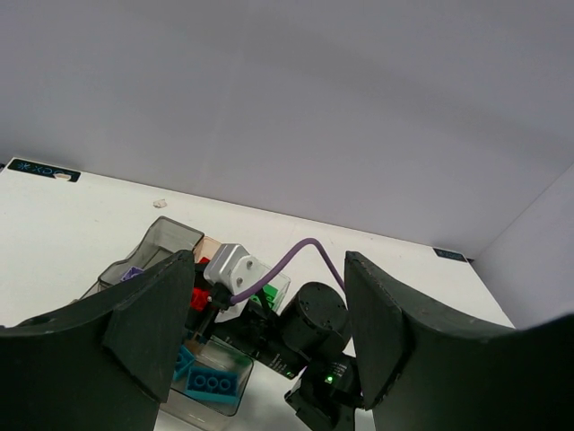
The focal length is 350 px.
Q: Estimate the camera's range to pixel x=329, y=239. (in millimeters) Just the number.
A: 809
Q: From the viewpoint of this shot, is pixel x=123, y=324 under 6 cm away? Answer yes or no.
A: No
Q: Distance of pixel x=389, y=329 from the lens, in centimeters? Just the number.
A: 8.6
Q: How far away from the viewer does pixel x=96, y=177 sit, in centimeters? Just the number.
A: 68.0
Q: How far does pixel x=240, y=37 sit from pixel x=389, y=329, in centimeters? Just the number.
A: 57.8
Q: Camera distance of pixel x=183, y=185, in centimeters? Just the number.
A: 73.0
